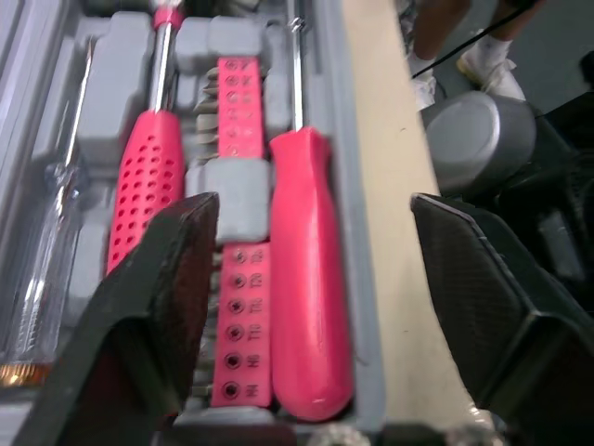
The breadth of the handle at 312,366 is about 2.1 centimeters.
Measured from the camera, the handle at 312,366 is 9.5 centimeters away.
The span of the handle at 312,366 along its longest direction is 8.6 centimeters.
